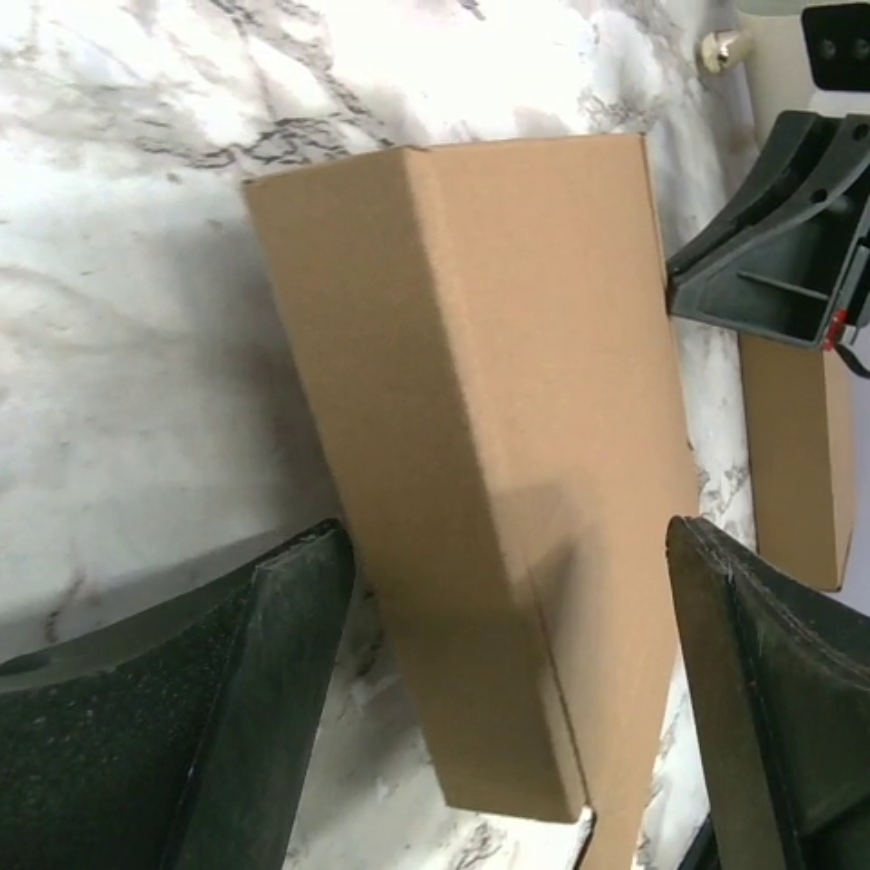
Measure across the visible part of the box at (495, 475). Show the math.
Actual size ≈ 13.0 cm
Edges: (441, 147), (553, 819)
Size in pixels = √((553 − 441)² + (819 − 147)²) = 681 px
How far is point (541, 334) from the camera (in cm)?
14.9
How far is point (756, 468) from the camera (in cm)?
56.3
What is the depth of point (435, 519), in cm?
12.5
